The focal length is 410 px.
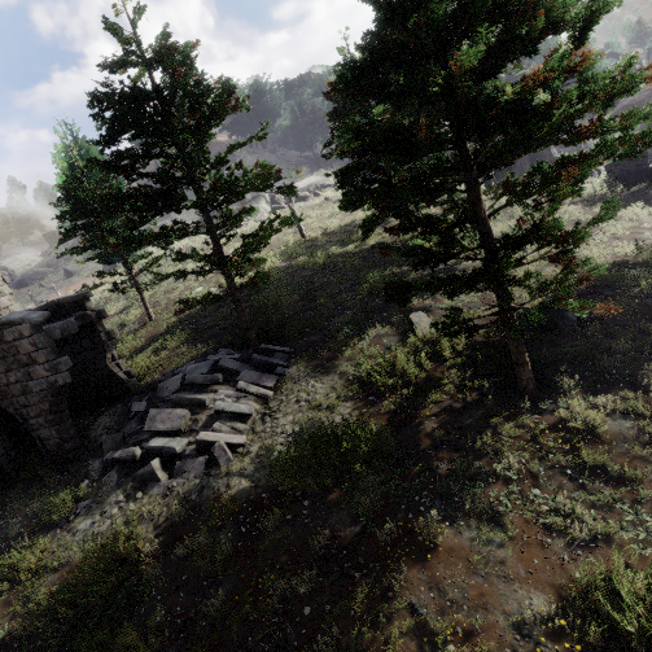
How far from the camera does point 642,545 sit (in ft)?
19.9

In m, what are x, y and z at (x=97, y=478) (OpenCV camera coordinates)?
(-6.60, 4.40, 11.79)

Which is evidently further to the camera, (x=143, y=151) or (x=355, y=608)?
(x=143, y=151)

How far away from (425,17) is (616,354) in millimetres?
8299

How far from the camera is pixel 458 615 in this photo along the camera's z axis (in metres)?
5.74

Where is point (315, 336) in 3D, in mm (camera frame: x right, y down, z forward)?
(-409, 365, 15077)

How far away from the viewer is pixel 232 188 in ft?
41.8

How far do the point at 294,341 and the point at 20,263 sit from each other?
8060cm

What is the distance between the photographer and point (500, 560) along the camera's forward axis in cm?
624

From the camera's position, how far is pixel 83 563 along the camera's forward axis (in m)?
8.55

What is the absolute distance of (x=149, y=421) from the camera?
468 inches

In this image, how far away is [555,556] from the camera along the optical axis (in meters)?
6.15

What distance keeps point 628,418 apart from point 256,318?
45.1 ft

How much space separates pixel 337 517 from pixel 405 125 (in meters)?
7.47

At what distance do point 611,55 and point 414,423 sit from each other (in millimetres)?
89002

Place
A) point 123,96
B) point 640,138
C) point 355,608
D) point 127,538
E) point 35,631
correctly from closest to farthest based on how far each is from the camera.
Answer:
point 355,608 → point 640,138 → point 35,631 → point 127,538 → point 123,96

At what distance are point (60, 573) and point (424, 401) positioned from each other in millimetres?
9156

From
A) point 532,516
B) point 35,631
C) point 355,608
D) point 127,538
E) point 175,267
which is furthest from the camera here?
point 175,267

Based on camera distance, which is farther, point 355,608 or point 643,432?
point 643,432

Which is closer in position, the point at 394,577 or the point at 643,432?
the point at 394,577

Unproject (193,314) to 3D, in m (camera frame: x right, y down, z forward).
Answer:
(-6.99, -0.63, 21.53)

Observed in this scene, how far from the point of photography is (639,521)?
6.37m

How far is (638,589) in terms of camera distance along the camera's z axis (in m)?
5.34
